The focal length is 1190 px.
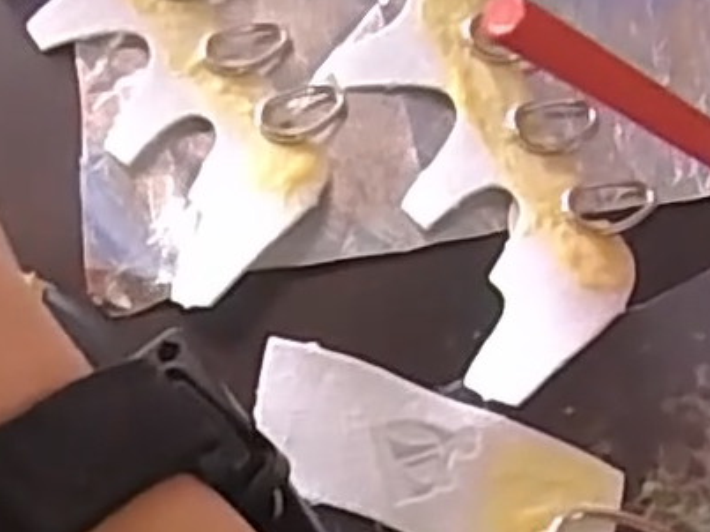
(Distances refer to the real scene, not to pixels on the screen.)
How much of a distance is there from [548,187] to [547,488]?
0.292 ft

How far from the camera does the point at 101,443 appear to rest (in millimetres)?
204

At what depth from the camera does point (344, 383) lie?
0.994 ft

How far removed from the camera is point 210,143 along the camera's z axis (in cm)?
35.9

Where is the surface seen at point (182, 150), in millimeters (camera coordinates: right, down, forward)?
(-51, -35, 358)

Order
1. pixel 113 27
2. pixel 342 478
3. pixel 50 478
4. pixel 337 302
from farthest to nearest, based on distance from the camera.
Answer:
1. pixel 113 27
2. pixel 337 302
3. pixel 342 478
4. pixel 50 478

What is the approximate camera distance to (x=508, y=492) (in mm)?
295

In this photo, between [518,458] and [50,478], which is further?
[518,458]

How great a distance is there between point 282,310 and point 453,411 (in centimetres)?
6.0

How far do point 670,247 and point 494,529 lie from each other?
9.7cm

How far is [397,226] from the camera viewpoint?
34.6cm

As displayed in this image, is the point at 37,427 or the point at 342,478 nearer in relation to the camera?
the point at 37,427

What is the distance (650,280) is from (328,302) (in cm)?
8.9

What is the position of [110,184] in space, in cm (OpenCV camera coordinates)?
(-7.2, -2.4, 35.4)

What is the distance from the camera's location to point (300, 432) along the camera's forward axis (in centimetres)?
30.0

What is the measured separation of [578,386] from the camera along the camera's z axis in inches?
12.24

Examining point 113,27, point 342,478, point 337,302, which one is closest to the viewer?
point 342,478

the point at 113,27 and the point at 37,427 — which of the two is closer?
the point at 37,427

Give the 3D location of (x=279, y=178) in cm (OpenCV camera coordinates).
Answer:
(-2.1, -2.5, 34.1)

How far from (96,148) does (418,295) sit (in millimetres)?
108

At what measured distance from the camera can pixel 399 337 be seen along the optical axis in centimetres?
32.9

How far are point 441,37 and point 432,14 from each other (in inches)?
0.42

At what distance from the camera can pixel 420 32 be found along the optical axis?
37.1 cm
